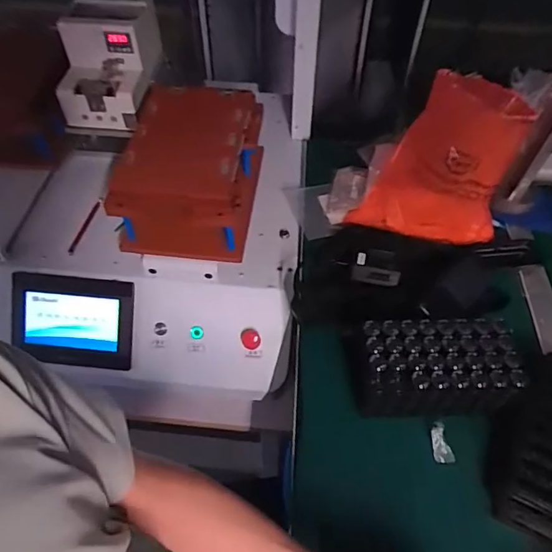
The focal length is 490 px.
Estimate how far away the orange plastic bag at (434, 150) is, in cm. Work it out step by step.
Endpoints: (472, 76), (413, 237)
Real span ≈ 26.2 cm
Span in the image = √((472 - 413)² + (237 - 76)²) = 171 px
Distance = focal length · real span / span in the image = 490 · 26.2 / 171 = 75.1 cm
